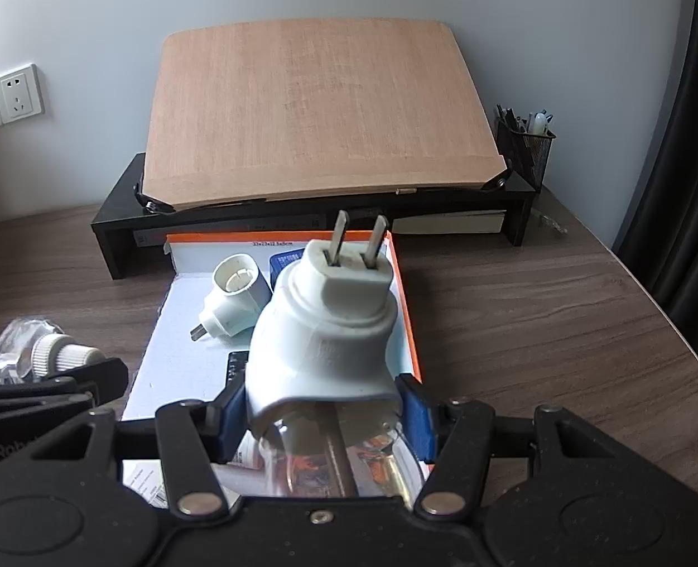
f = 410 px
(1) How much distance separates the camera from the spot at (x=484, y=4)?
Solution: It's roughly 48.8 cm from the lens.
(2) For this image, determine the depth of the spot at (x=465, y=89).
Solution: The camera is 46.6 cm from the spot at (x=465, y=89).
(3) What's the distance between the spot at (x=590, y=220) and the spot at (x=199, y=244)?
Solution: About 76.9 cm apart.
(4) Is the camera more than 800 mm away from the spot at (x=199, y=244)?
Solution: No.
